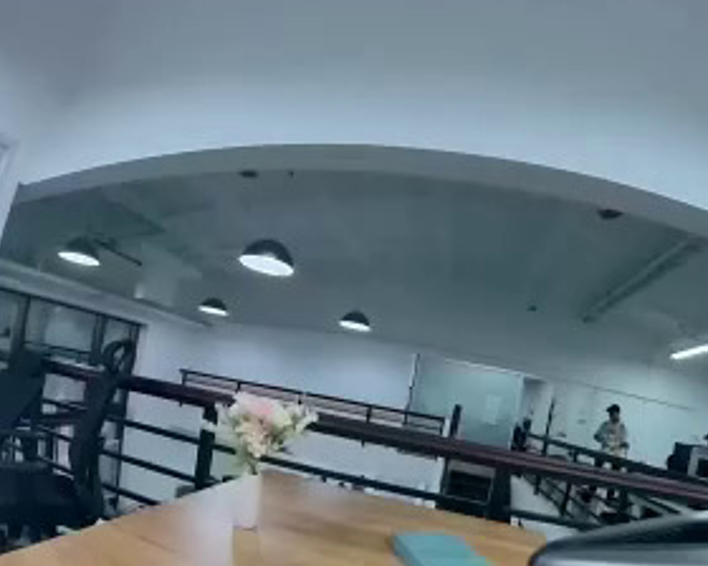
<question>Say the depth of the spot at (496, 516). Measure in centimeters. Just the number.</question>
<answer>114.1</answer>
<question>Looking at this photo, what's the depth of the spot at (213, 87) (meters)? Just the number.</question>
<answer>2.105</answer>
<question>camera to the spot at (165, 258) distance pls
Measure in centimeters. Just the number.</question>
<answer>582.9</answer>
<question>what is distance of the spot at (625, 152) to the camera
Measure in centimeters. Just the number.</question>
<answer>140.1</answer>
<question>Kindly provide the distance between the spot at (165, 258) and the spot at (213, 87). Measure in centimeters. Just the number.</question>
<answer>431.4</answer>
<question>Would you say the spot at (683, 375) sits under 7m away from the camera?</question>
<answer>Yes.</answer>
